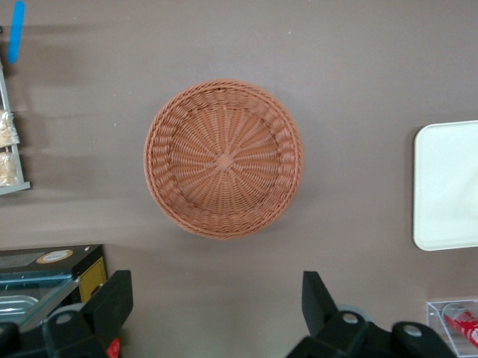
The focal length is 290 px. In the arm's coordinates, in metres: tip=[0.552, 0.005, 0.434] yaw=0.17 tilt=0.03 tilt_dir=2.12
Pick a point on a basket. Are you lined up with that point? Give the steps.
Basket: at (168, 179)
Spot straight below the gripper: (236, 180)
Gap right in the image ~ -0.133 m
Gap up in the image ~ 0.006 m
Image right, in the arm's axes = (cos(yaw), sin(yaw)) = (cos(0.17), sin(0.17)) = (0.986, 0.169)
Image up, in the arm's axes = (-sin(yaw), cos(yaw)) = (-0.169, 0.986)
Move = gap right * image right + gap up * image up = -0.133 * (0.986, 0.169) + 0.006 * (-0.169, 0.986) = (-0.132, -0.017) m
New position = tip + move = (0.552, 0.005) + (-0.132, -0.017) = (0.420, -0.012) m
Length of the move = sqrt((-0.132)**2 + (-0.017)**2) = 0.133 m
Lined up (within 0.02 m)? 0.133 >= 0.02, so no
